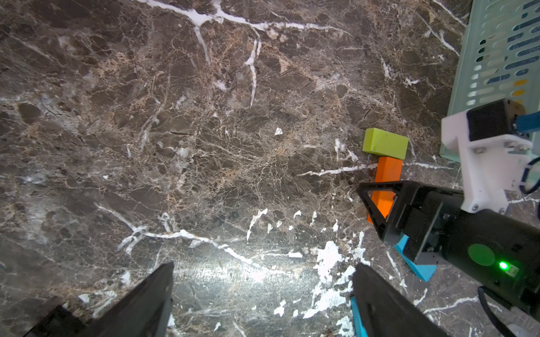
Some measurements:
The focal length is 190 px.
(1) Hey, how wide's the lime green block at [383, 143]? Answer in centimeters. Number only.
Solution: 3.2
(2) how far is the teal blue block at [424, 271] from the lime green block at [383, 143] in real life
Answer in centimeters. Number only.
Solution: 20.2
